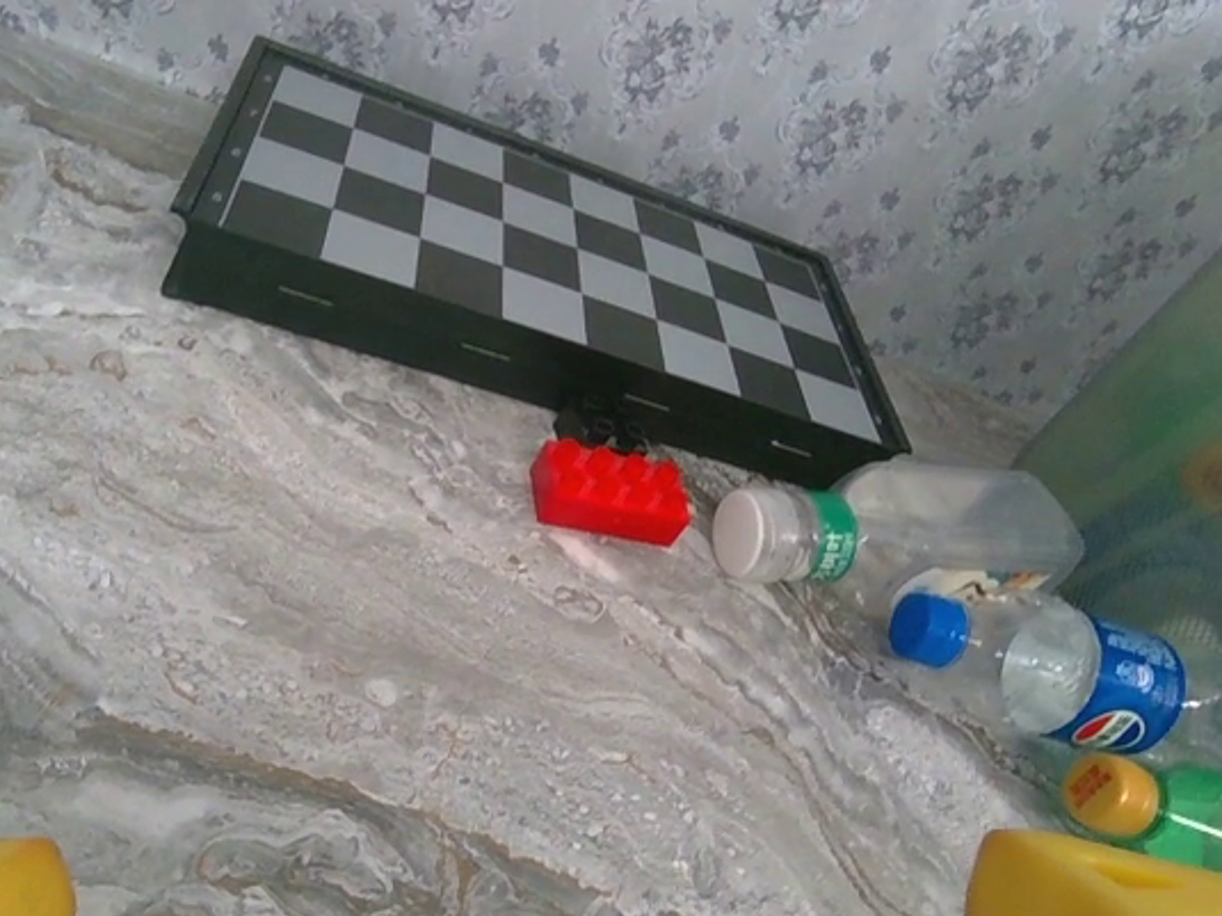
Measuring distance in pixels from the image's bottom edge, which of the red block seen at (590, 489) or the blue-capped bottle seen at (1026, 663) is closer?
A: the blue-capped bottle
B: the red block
A
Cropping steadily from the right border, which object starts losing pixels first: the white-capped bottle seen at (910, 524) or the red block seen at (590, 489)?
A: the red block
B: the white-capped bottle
B
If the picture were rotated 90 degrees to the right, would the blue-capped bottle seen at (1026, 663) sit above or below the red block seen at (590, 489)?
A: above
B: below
B
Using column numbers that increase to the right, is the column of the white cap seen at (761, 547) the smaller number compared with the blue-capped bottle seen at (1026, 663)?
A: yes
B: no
A
